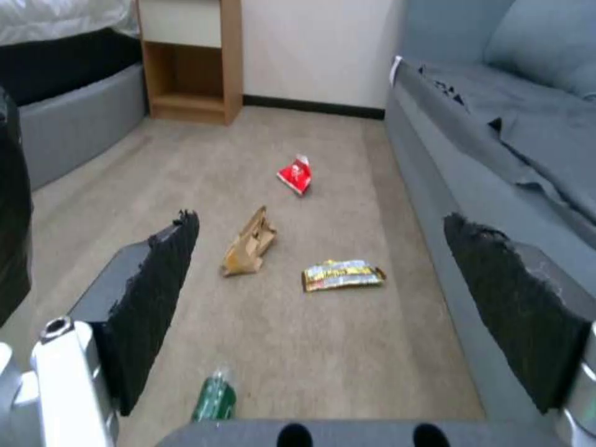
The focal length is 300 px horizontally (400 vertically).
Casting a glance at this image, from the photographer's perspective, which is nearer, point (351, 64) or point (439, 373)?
point (439, 373)

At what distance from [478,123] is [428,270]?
30.5 cm

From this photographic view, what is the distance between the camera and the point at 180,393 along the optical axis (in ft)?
1.717

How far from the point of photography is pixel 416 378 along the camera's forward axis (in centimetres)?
57.6

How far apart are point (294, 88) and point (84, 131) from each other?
1.043 meters

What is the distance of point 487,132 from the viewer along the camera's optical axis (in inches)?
23.46

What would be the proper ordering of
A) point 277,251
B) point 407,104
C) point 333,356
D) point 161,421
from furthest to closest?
point 407,104 > point 277,251 > point 333,356 > point 161,421

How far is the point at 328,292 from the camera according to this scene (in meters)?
0.726

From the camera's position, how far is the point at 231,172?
1.147 m

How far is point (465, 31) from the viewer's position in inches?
54.77

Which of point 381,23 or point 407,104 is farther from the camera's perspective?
point 381,23

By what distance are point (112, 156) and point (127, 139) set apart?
0.141 meters

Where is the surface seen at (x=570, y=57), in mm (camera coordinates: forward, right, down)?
(921, 823, -386)

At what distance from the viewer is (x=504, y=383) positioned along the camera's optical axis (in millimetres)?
479

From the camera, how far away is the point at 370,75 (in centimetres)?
167.2

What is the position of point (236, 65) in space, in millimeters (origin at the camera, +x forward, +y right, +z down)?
(1594, -332, -636)

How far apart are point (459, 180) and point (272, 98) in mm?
1313

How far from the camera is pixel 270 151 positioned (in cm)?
130.6

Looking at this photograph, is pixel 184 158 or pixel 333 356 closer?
pixel 333 356

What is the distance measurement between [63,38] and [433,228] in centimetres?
128.1

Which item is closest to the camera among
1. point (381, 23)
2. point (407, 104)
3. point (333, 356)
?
point (333, 356)

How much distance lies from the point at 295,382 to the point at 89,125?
1073 mm

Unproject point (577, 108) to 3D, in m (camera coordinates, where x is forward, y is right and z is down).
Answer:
(0.744, 0.683, -0.218)
